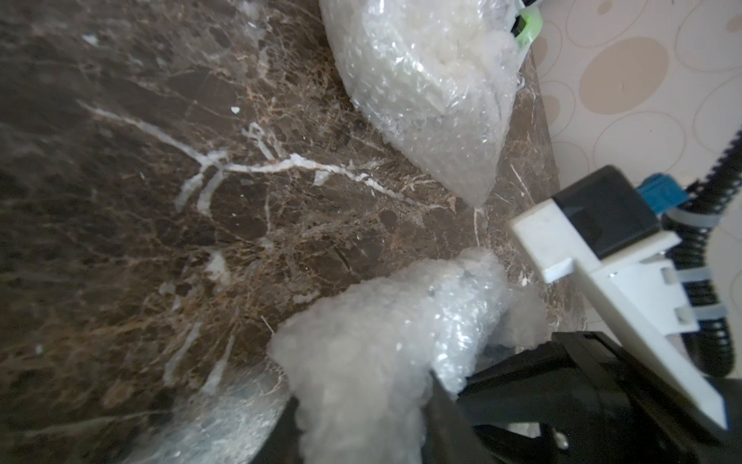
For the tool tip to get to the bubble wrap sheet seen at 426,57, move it three centimetres to the right, ten centimetres up and nine centimetres forward.
